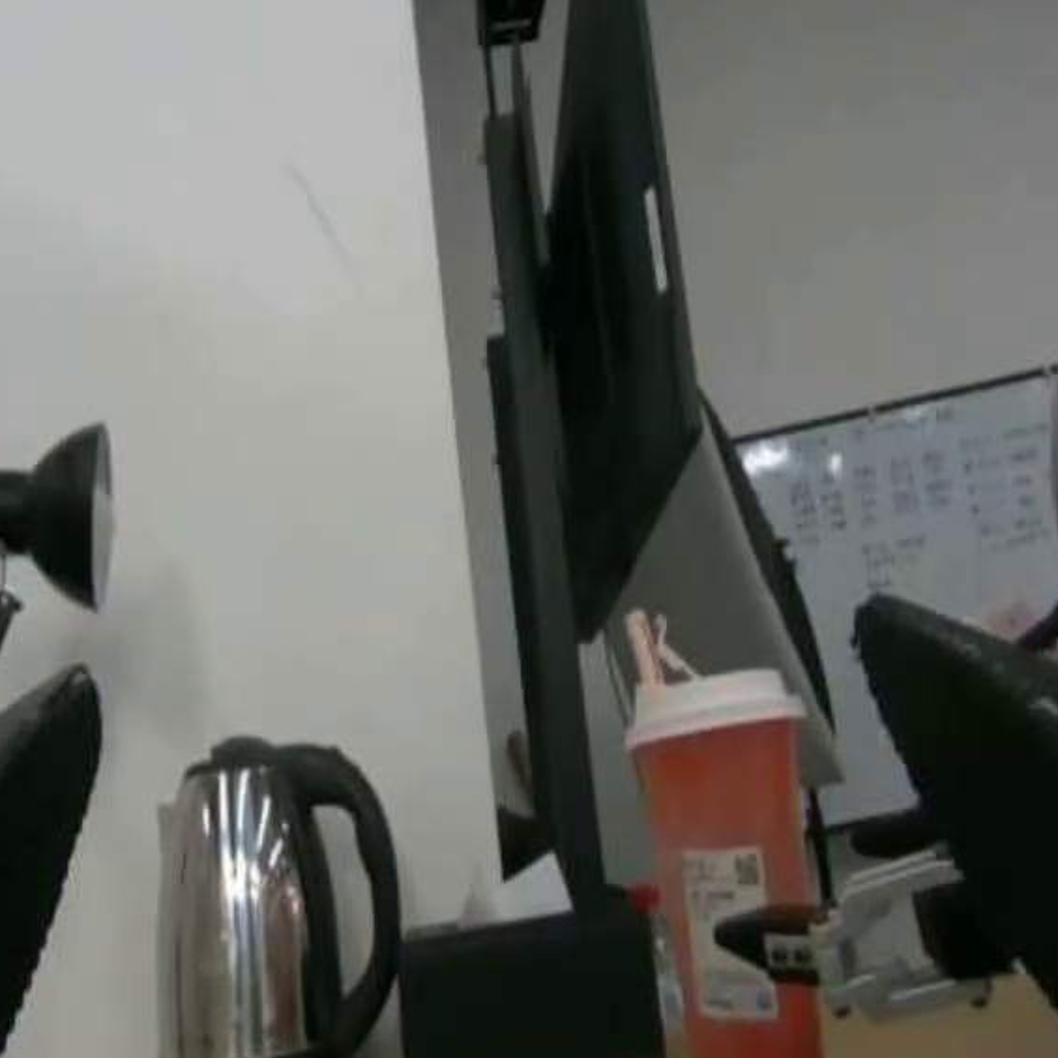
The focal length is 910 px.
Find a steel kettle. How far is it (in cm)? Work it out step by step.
Position in the image: (263, 1025)
Edge pixels: (160, 939), (399, 939)
Size in the image = 399 − 160 = 239 px
Actual size ≈ 20.0 cm
Distance = focal length × actual size / size in the image = 910 × 20.0 / 239 = 76.2 cm
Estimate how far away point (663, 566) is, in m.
1.85
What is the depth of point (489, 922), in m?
0.78
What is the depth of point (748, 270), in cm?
293.6
